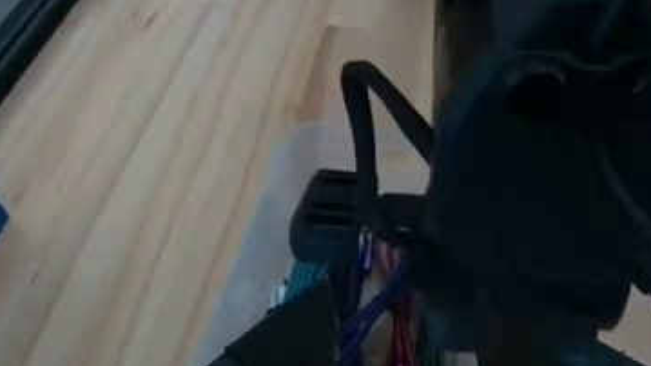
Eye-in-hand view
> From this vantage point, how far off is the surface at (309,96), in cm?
49.0 centimetres
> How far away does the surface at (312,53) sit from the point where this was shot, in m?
0.525 metres
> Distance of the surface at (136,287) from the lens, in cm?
38.6 centimetres
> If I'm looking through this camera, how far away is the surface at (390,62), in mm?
512 millimetres
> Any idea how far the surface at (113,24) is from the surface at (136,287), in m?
0.289 metres
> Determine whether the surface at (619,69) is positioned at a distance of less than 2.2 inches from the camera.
No
